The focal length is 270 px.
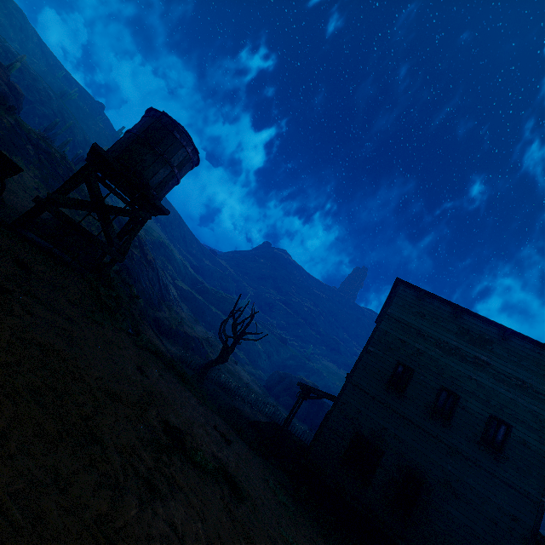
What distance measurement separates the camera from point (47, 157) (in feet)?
66.4

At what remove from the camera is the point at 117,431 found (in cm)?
351

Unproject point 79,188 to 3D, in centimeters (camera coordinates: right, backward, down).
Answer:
(-1603, -2264, -697)

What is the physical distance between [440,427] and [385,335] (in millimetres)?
4400

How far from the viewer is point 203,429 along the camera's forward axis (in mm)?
7242

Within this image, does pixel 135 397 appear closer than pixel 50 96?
Yes

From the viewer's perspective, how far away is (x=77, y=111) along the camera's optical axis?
61406 millimetres

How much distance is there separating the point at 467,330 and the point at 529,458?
523cm

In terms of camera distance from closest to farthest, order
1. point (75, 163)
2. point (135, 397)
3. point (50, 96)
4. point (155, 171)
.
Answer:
1. point (135, 397)
2. point (155, 171)
3. point (75, 163)
4. point (50, 96)

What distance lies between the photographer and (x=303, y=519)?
7.95 m

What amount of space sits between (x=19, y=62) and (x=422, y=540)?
45290 mm

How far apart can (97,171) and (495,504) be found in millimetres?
20032

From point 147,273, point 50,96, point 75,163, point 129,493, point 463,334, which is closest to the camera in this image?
point 129,493

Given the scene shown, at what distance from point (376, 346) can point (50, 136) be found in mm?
42495

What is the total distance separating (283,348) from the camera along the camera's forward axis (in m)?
75.6

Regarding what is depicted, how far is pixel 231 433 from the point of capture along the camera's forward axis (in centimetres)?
984

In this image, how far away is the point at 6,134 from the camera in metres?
17.1

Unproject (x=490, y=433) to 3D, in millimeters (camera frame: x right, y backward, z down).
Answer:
(12419, -15555, 9211)

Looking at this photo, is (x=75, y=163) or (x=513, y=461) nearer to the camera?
(x=513, y=461)

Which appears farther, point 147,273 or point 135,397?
point 147,273

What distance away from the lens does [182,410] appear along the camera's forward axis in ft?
23.3

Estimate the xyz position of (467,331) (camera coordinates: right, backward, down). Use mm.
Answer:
(9495, -13297, 2888)

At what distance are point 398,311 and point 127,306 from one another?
1284 centimetres
